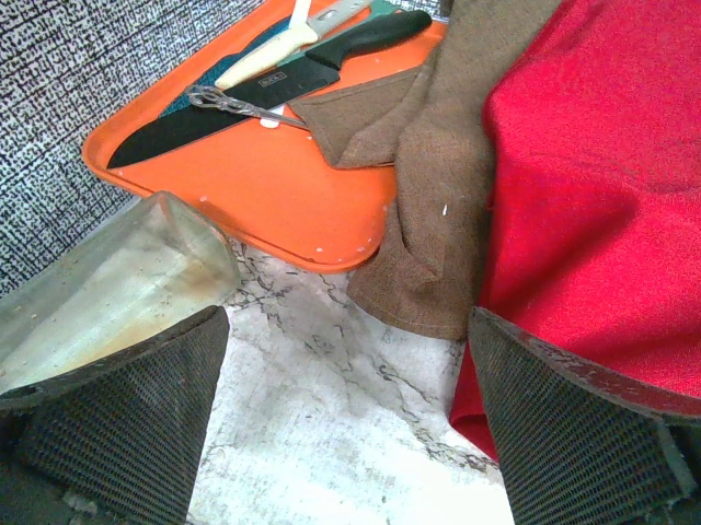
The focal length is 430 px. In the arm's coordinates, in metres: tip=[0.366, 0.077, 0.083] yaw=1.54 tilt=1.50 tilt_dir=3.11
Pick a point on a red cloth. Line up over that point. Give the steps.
Red cloth: at (593, 119)
Spot straight below the gripper: (329, 392)
Error right in the image ~ 0.159 m
Error up in the image ~ 0.156 m
Image right, in the arm's axes = (cos(yaw), sin(yaw)) = (cos(1.54), sin(1.54)) = (0.031, 1.000)
Image up, in the arm's axes = (-sin(yaw), cos(yaw)) = (-1.000, 0.031)
Move = error right * image right + error up * image up = 0.159 * (0.031, 1.000) + 0.156 * (-1.000, 0.031) = (-0.151, 0.164) m
Goal = tip + move = (0.366, 0.077) + (-0.151, 0.164) = (0.215, 0.241) m
Length of the move = sqrt((-0.151)**2 + 0.164**2) = 0.223 m
Lined up to begin with (within 0.02 m)? 0.223 >= 0.02, so no
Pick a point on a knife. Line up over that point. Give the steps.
Knife: at (312, 71)
Spot straight below the gripper: (329, 392)
Error right in the image ~ -0.022 m
Error up in the image ~ 0.268 m
Image right, in the arm's axes = (cos(yaw), sin(yaw)) = (cos(1.54), sin(1.54)) = (0.031, 1.000)
Image up, in the arm's axes = (-sin(yaw), cos(yaw)) = (-1.000, 0.031)
Move = error right * image right + error up * image up = -0.022 * (0.031, 1.000) + 0.268 * (-1.000, 0.031) = (-0.269, -0.014) m
Goal = tip + move = (0.366, 0.077) + (-0.269, -0.014) = (0.097, 0.063) m
Length of the move = sqrt((-0.269)**2 + (-0.014)**2) = 0.269 m
Lined up to begin with (within 0.02 m)? 0.269 >= 0.02, so no
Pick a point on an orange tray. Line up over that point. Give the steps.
Orange tray: at (261, 181)
Spot straight below the gripper: (329, 392)
Error right in the image ~ -0.049 m
Error up in the image ~ 0.143 m
Image right, in the arm's axes = (cos(yaw), sin(yaw)) = (cos(1.54), sin(1.54)) = (0.031, 1.000)
Image up, in the arm's axes = (-sin(yaw), cos(yaw)) = (-1.000, 0.031)
Move = error right * image right + error up * image up = -0.049 * (0.031, 1.000) + 0.143 * (-1.000, 0.031) = (-0.145, -0.045) m
Goal = tip + move = (0.366, 0.077) + (-0.145, -0.045) = (0.221, 0.032) m
Length of the move = sqrt((-0.145)**2 + (-0.045)**2) = 0.152 m
Lined up to begin with (within 0.02 m)? 0.152 >= 0.02, so no
